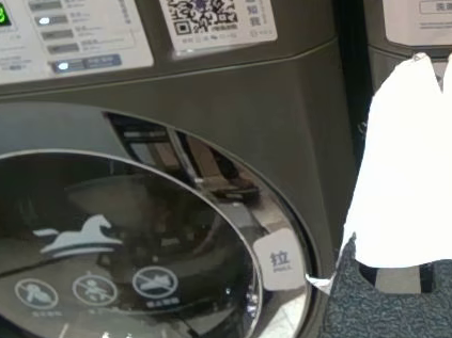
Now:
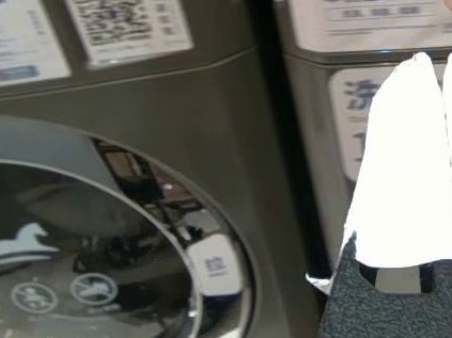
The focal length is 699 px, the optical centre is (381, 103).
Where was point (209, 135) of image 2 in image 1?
[286, 128]
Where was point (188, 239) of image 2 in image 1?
[255, 233]
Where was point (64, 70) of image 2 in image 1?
[148, 60]
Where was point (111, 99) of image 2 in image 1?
[191, 90]
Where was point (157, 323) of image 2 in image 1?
[215, 315]
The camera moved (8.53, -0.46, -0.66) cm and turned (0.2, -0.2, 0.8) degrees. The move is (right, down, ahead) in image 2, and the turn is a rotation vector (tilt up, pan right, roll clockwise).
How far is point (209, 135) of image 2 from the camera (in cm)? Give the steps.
Match in image 1: (286, 128)
Lens distortion: small
With the camera's turn undone = (286, 128) rotated by (-0.2, 0.2, -0.8) degrees = (289, 132)
Shift in x = 289 - 209 = 80 px
Pixels from centre = 289 - 381 = -92 px
Depth = (focal length × move right - pixels from centre × move ahead) / shift = (699 × 8.53 - (-92) × (-0.66)) / 80 = (5962.47 - 60.72) / 80 = 5901.75 / 80 = 73.8 cm
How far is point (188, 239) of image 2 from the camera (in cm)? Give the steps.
Match in image 1: (255, 233)
Lens distortion: small
With the camera's turn undone = (255, 233) rotated by (-0.2, 0.2, -0.8) degrees = (259, 237)
Shift in x = 259 - 188 = 71 px
Pixels from centre = 259 - 381 = -122 px
Depth = (focal length × move right - pixels from centre × move ahead) / shift = (699 × 8.53 - (-122) × (-0.66)) / 71 = (5962.47 - 80.52) / 71 = 5881.95 / 71 = 82.8 cm
